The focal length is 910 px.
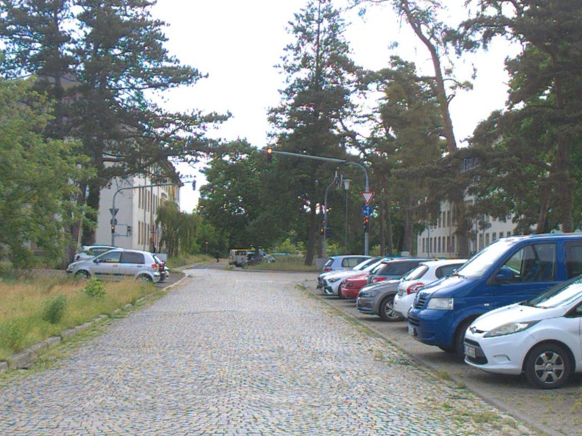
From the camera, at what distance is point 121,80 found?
5221cm

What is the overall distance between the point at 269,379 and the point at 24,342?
4.53 m

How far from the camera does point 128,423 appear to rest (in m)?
8.17

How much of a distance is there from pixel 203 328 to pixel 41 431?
10584mm

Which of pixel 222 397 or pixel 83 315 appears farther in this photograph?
pixel 83 315

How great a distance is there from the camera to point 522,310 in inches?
473

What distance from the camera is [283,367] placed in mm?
12460

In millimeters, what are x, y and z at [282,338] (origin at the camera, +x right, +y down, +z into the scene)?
(-147, 2072, 16245)

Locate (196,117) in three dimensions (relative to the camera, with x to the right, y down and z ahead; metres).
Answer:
(-6.00, -6.06, 57.75)

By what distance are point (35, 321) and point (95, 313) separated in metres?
3.62

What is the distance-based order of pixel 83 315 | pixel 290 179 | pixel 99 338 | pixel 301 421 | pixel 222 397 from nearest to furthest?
pixel 301 421 → pixel 222 397 → pixel 99 338 → pixel 83 315 → pixel 290 179

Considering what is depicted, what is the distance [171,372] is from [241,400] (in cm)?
237

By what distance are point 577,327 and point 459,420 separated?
3.25 metres

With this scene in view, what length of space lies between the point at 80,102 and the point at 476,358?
4592cm

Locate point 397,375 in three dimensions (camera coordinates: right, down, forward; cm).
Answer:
(144, 204, 1227)

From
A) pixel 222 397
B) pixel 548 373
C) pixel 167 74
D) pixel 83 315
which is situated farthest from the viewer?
pixel 167 74

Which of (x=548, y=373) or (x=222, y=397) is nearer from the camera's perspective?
(x=222, y=397)

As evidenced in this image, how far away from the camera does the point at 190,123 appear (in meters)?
57.7

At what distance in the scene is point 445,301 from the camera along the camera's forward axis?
1407 cm

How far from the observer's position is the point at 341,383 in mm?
11048

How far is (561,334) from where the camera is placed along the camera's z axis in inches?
452

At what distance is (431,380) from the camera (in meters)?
12.1

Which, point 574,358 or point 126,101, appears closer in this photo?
point 574,358
